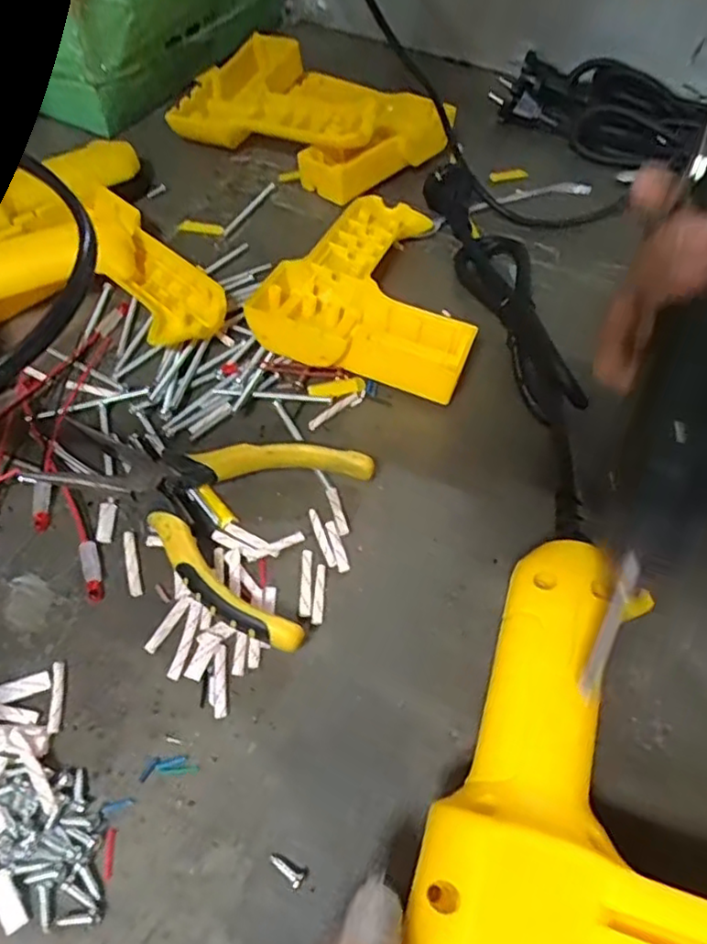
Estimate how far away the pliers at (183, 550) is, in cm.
28.7
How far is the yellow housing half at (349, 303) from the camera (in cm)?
37.2
